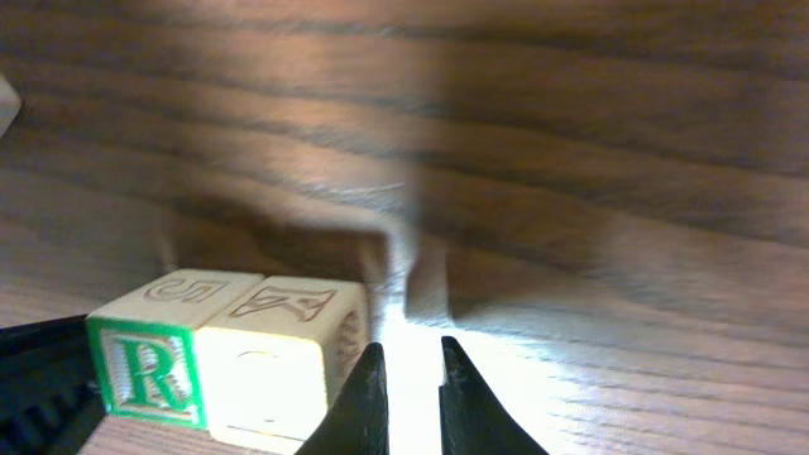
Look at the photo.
The arm brings its fingertips to the block @ (142,327) by translating the gripper 5.9cm to the left, 1.1cm up and 0.3cm forward.
